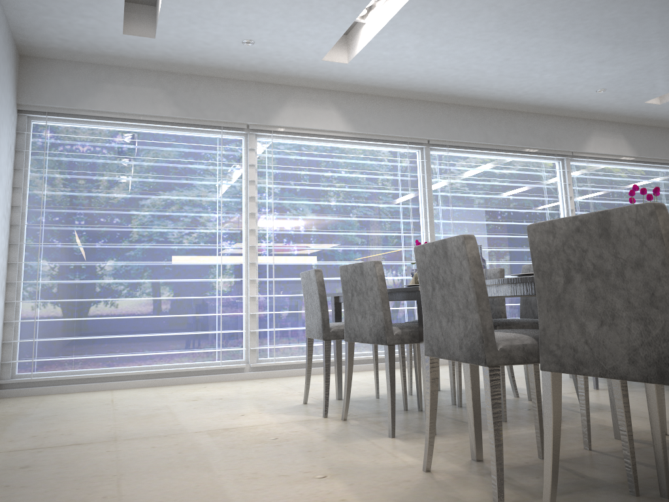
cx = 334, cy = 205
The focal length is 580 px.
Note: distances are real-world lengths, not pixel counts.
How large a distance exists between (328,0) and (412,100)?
2.04 meters

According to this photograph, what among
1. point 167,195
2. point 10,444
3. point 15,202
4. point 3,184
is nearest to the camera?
point 10,444

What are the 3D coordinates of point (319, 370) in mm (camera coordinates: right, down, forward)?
(-128, 1368, 4799)

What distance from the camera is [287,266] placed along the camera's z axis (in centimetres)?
503

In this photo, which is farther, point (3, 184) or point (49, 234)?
point (49, 234)

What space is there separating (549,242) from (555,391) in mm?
381

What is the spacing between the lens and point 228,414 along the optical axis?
10.2ft

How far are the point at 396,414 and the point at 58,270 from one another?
2.85 meters

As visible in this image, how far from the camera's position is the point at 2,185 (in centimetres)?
388

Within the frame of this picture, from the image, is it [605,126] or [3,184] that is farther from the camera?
[605,126]

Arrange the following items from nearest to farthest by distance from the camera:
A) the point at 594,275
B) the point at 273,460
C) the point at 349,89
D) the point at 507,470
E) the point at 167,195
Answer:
1. the point at 594,275
2. the point at 507,470
3. the point at 273,460
4. the point at 167,195
5. the point at 349,89

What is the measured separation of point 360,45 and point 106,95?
2.04 meters

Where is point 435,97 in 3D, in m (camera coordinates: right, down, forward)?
(0.97, -1.04, 5.56)

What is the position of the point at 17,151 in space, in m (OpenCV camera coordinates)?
(-2.38, -0.41, 4.35)

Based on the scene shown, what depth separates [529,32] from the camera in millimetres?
4258

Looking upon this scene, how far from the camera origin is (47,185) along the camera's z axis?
4447 millimetres

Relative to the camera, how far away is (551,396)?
4.81 feet

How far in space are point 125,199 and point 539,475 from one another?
12.3 ft

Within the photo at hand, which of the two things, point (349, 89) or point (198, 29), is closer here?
point (198, 29)

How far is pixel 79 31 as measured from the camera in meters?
4.04

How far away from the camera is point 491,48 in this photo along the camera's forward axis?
4.50 meters

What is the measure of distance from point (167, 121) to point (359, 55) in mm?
1667

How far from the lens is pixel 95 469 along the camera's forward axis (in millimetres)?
2098
